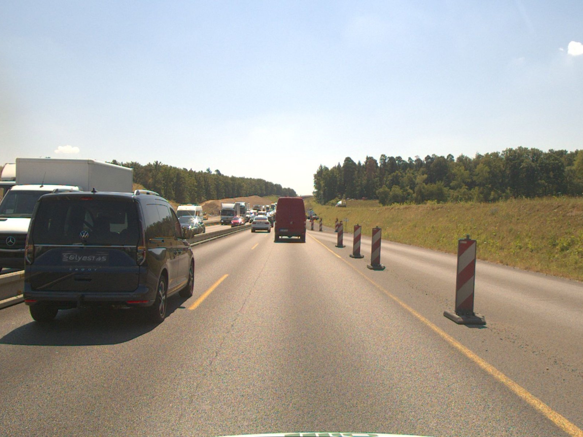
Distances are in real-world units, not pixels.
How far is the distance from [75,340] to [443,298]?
6.82m

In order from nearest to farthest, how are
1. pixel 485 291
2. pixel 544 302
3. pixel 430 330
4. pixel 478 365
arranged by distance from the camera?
pixel 478 365, pixel 430 330, pixel 544 302, pixel 485 291

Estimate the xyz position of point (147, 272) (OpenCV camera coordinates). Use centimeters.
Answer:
(-177, 64, 726)

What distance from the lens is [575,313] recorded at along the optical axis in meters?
9.63

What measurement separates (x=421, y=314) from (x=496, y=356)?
2.69 m

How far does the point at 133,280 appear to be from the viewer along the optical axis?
6.93 m

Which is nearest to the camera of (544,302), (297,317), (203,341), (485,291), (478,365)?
(478,365)

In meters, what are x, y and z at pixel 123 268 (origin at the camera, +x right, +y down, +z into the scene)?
(-1.96, 0.55, 6.91)

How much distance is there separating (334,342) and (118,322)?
2.56 meters

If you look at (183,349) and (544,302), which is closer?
(183,349)

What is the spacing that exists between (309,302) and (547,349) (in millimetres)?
4504

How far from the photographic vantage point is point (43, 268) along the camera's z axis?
271 inches

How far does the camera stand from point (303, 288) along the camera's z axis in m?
12.4

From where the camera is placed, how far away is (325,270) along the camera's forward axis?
55.3ft

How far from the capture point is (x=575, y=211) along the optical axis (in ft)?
88.8

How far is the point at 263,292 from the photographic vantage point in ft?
39.1

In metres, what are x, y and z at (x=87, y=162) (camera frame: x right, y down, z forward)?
(-5.95, -1.57, 17.26)

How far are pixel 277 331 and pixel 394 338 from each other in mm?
1525

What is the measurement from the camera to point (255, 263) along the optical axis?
61.9 ft

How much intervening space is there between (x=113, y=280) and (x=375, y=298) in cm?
560

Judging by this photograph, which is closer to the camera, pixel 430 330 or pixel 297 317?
pixel 430 330

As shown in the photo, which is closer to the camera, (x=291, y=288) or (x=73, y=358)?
(x=73, y=358)

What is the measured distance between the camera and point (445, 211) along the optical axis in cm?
4973
